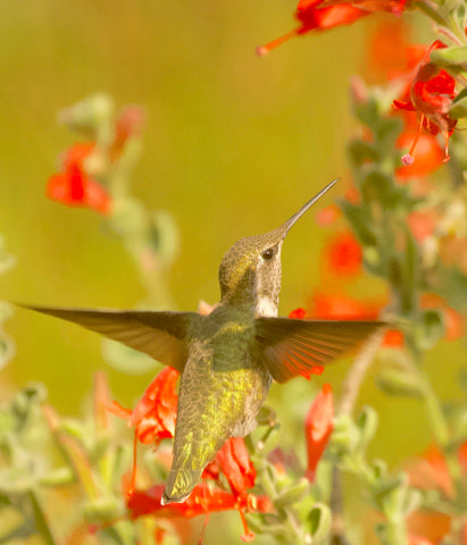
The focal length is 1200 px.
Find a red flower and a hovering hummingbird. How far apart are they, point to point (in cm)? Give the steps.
Red flower: at (191, 503), depth ≈ 33.6 cm
Hovering hummingbird: at (226, 351), depth ≈ 33.4 cm
Difference in the image plane ≈ 4.4 cm
Depth difference = 33.6 - 33.4 = 0.2 cm
Distance = √(difference in the image plane² + depth difference²) = √(4.4² + 0.2²) = 4.4 cm
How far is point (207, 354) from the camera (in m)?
0.33
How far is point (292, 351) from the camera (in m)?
0.32
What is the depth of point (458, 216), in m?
0.40
